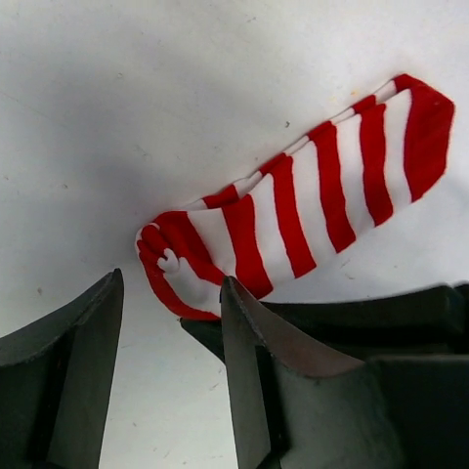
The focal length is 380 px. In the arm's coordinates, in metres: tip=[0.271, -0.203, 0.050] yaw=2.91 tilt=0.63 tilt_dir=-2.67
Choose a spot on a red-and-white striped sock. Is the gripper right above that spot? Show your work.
Red-and-white striped sock: at (369, 161)
Spot straight below the gripper: (140, 246)
Gap right in the picture ≈ 0.139 m
Gap up in the picture ≈ 0.022 m
Picture right, in the arm's axes = (cos(yaw), sin(yaw)) = (cos(2.91), sin(2.91)) = (-0.973, 0.230)
Picture up, in the arm's axes = (-sin(yaw), cos(yaw)) = (-0.230, -0.973)
Move = gap right · picture right + gap up · picture up = 0.139 · (-0.973, 0.230) + 0.022 · (-0.230, -0.973) = (-0.140, 0.011) m
Target = tip + move = (0.271, -0.203) + (-0.140, 0.011) = (0.131, -0.192) m
Distance to move = √((-0.140)² + 0.011²) = 0.140 m
Lined up (within 0.02 m)? 0.140 ≥ 0.02, so no
